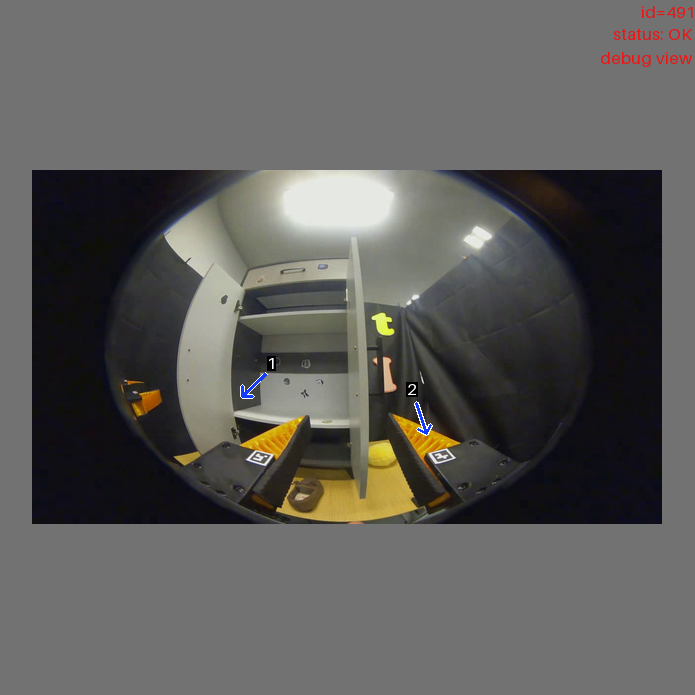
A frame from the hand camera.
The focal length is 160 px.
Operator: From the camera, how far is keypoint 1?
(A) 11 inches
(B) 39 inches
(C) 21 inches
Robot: C
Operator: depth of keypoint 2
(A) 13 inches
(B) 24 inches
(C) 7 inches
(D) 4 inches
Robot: D
